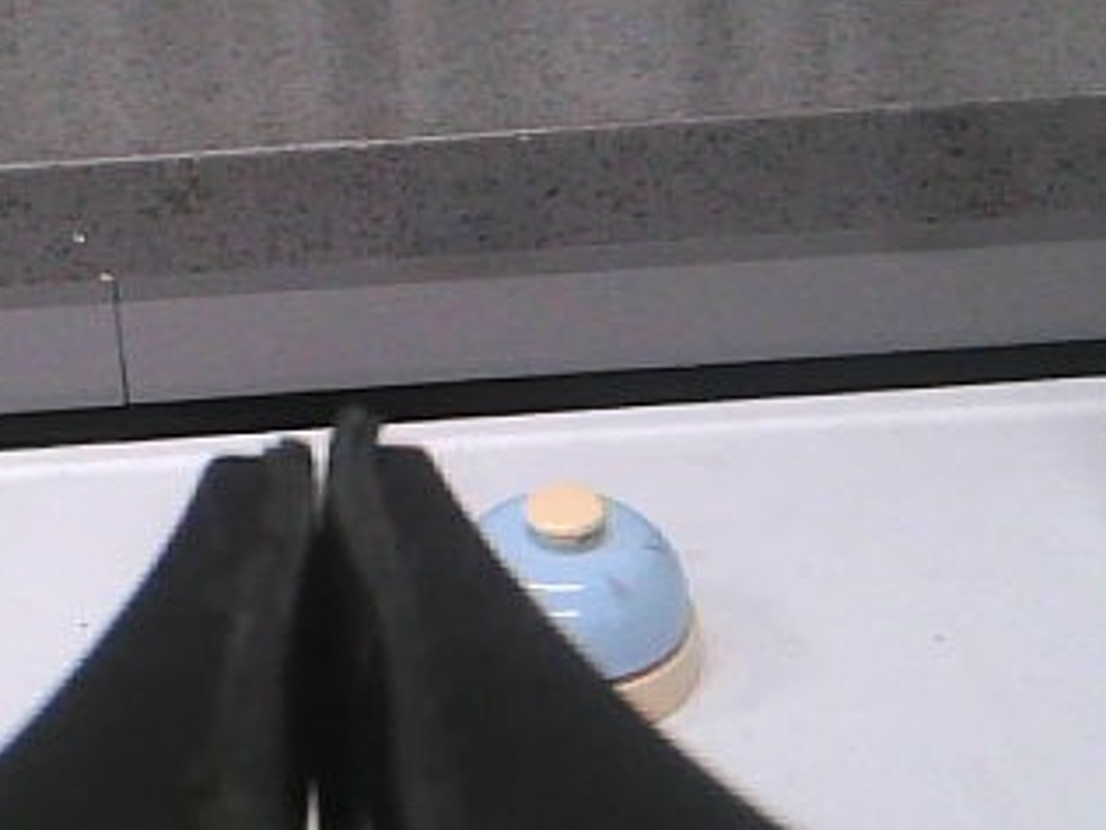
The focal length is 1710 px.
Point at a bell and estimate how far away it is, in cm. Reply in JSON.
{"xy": [589, 597], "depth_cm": 40.3}
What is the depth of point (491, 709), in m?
0.083
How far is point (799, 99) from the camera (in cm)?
52.4
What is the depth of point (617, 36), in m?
0.600
